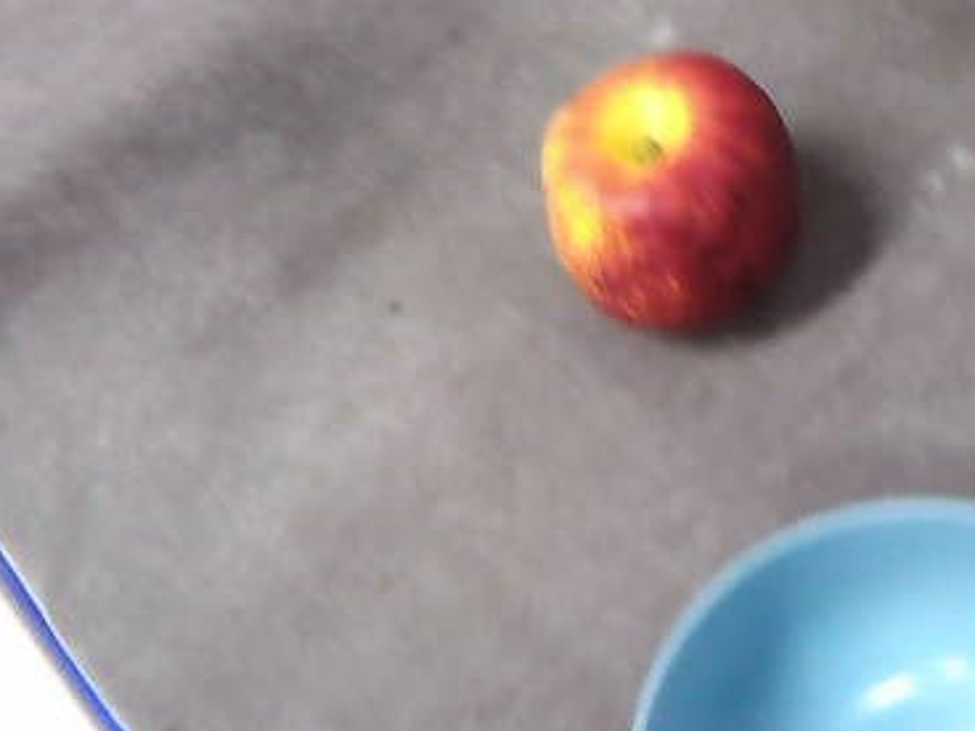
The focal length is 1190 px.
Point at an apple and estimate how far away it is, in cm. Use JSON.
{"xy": [671, 165], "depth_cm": 32.1}
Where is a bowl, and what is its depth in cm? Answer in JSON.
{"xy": [936, 716], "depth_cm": 29.4}
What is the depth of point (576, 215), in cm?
33.0
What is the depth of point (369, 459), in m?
0.384
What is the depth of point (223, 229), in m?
0.452
